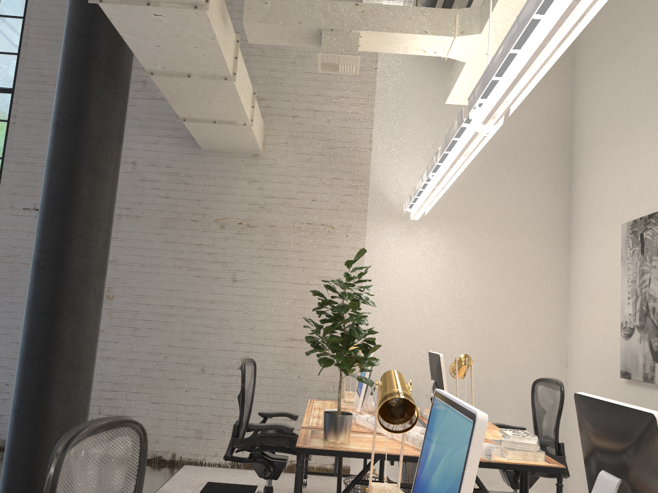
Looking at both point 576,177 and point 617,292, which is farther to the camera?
point 576,177

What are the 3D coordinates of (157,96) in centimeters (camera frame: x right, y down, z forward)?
(-172, -159, 572)

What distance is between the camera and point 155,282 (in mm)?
5480

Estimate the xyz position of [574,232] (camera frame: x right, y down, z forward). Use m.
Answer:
(2.34, -0.22, 5.43)

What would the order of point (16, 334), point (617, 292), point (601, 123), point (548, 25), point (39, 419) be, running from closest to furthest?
point (548, 25) → point (39, 419) → point (617, 292) → point (601, 123) → point (16, 334)

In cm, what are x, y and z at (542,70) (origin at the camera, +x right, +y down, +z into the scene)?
(89, -77, 238)

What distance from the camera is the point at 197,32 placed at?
331cm

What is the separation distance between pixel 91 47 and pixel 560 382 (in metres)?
4.26

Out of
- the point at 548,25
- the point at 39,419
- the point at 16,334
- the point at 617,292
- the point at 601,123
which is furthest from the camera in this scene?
the point at 16,334

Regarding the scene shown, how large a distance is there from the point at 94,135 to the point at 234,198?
1607 millimetres

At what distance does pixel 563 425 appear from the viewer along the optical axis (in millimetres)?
5309

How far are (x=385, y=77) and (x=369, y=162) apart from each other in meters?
0.90

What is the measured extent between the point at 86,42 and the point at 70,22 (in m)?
0.24

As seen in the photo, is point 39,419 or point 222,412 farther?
point 222,412

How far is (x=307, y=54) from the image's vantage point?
227 inches

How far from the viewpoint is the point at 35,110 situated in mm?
5700

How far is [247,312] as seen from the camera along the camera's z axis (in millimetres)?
5444

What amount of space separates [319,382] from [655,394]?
2.75 m

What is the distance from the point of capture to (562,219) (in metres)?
5.55

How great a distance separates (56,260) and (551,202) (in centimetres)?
442

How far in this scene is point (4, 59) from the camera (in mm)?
6109

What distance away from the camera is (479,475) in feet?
17.2
